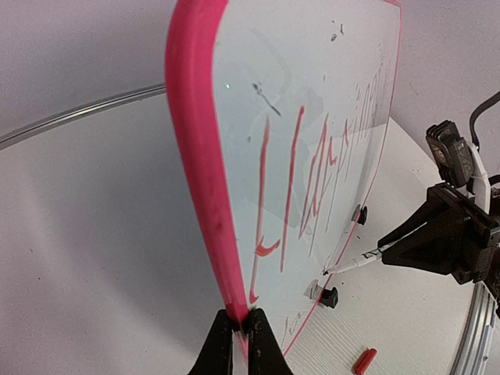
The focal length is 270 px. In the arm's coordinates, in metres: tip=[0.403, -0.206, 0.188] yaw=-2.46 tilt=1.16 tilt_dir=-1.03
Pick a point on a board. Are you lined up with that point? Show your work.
Board: pixel (280, 85)
Spot straight below the gripper: (244, 317)
Gap right in the picture ≈ -0.016 m, ignoring height (the point only appears right of the landing spot because of the viewpoint)
Gap up in the picture ≈ 0.031 m
Picture right, in the arm's axes = (cos(yaw), sin(yaw)) = (cos(-2.46), sin(-2.46)) = (-0.777, -0.630)
Picture up, in the arm's axes = (-sin(yaw), cos(yaw)) = (0.630, -0.777)
Move = gap right * picture right + gap up * picture up = -0.016 * (-0.777, -0.630) + 0.031 * (0.630, -0.777) = (0.032, -0.014) m
Goal = tip + move = (0.403, -0.206) + (0.032, -0.014) = (0.435, -0.220) m
Distance to move = sqrt(0.032^2 + (-0.014)^2) = 0.035 m
Lined up (within 0.02 m)? 0.035 >= 0.02, so no
